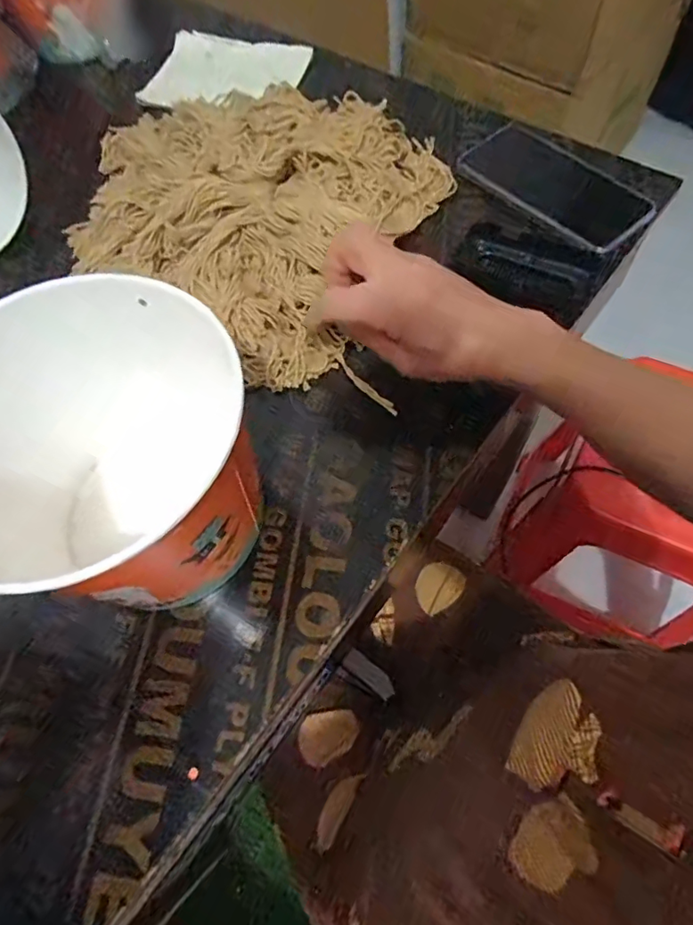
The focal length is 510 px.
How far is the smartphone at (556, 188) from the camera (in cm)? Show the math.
Edges: (478, 142), (632, 235)
Actual size across the view ≈ 16.0 cm
Size in pixels = √((632 - 478)² + (235 - 142)²) = 180 px
Distance = focal length × actual size / size in pixels = 510 × 16.0 / 180 = 45.3 cm
